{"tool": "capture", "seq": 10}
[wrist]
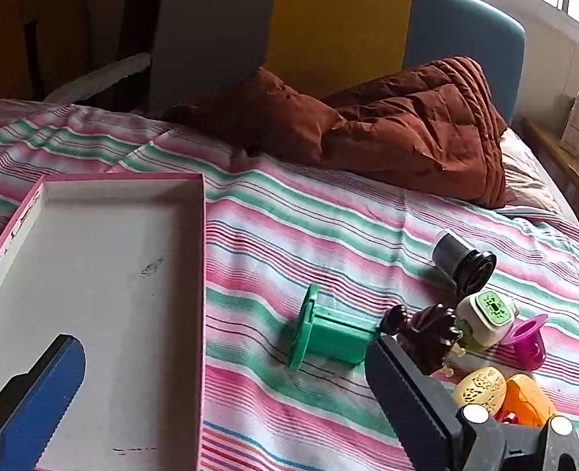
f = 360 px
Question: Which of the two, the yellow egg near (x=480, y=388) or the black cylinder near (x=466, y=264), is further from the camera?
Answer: black cylinder

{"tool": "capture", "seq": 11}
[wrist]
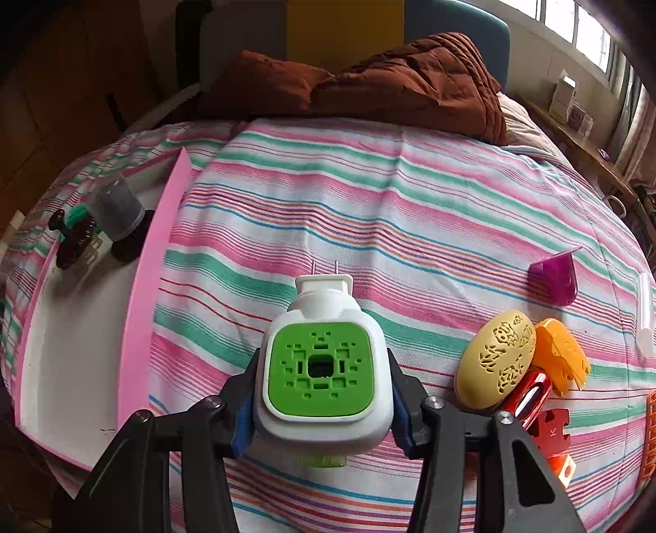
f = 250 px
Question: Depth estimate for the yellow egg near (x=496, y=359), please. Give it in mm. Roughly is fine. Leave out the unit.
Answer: 107

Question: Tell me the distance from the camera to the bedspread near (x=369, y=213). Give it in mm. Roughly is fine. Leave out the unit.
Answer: 192

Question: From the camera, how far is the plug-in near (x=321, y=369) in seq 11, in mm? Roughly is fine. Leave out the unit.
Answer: 86

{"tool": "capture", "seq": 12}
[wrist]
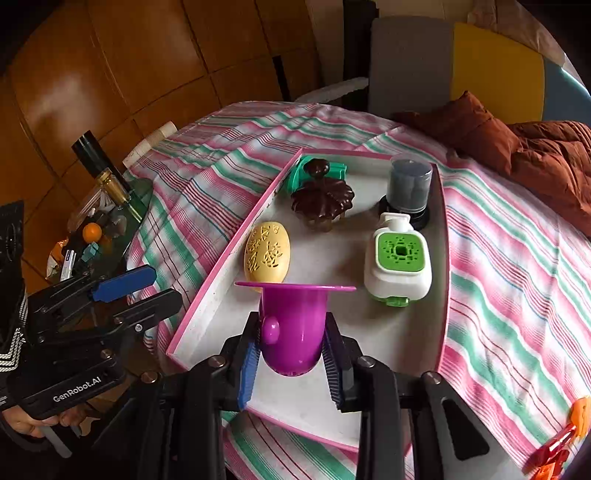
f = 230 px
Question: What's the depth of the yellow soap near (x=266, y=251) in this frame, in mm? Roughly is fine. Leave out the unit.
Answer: 192

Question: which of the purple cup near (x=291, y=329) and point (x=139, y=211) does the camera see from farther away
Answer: point (x=139, y=211)

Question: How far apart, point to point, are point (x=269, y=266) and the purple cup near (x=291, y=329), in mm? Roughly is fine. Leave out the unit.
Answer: 97

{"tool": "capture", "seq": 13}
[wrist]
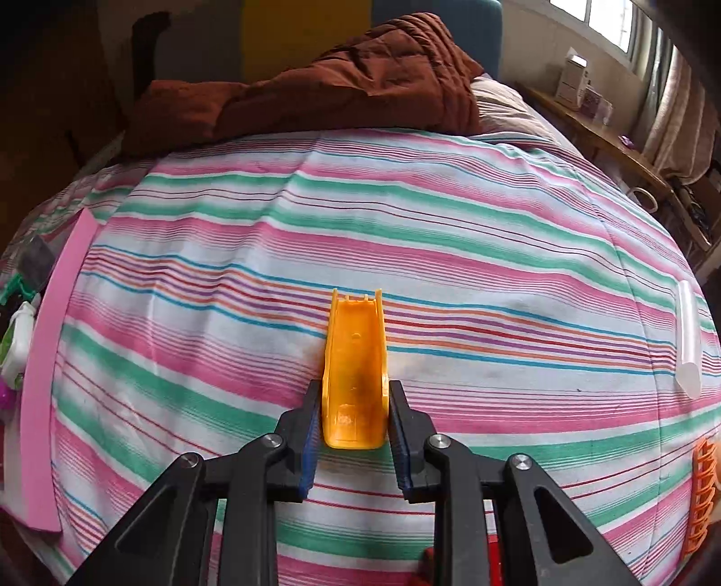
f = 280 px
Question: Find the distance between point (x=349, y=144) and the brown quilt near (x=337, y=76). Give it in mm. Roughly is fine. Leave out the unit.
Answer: 99

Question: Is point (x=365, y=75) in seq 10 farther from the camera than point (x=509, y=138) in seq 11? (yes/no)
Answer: Yes.

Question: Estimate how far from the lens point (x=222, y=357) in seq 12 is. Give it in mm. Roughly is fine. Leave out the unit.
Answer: 78

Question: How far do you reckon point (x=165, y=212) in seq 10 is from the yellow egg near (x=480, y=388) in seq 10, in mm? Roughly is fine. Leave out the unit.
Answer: 331

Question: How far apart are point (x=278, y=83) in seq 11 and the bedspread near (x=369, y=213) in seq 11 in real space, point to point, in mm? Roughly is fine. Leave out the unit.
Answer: 240

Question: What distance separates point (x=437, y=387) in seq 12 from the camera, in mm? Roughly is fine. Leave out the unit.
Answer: 57

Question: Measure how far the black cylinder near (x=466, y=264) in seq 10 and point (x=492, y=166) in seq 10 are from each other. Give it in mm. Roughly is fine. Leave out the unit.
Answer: 259

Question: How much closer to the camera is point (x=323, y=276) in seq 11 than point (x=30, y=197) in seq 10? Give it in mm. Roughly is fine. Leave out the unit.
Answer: 177

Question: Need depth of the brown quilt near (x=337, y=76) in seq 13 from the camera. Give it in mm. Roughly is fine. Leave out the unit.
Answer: 225

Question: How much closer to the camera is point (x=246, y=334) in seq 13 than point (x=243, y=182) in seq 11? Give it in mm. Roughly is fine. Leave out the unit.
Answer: 75

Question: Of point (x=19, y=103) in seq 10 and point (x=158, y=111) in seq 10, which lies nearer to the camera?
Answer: point (x=19, y=103) in seq 10

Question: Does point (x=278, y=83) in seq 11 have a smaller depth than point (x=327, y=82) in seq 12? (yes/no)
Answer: Yes.

